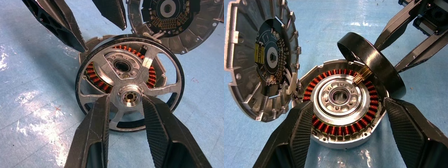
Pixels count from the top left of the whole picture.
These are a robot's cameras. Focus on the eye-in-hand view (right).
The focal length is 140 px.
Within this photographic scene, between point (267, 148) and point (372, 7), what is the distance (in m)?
0.30

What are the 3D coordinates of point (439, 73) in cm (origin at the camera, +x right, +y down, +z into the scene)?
(13.5, -1.5, 17.9)

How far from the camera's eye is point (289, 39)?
0.12 metres

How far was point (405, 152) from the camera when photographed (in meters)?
0.08

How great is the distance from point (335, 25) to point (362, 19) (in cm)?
5.2

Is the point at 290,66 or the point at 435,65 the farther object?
the point at 435,65

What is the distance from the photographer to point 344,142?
10.5cm

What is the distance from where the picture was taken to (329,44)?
8.44 inches

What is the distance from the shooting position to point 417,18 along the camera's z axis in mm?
140

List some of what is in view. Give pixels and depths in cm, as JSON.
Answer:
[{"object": "lid", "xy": [259, 59], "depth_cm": 8.2}, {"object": "motor housing", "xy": [341, 105], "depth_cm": 12.8}]

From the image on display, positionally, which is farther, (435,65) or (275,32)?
(435,65)

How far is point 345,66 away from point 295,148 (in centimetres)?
10.5

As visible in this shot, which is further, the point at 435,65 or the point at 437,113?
the point at 435,65

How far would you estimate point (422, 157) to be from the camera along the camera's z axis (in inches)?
2.46

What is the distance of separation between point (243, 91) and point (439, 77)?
0.686 feet

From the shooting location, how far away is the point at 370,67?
105 mm

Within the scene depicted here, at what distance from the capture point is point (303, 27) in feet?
0.79

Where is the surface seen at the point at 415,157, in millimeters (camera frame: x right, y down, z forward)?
(38, 35, 66)
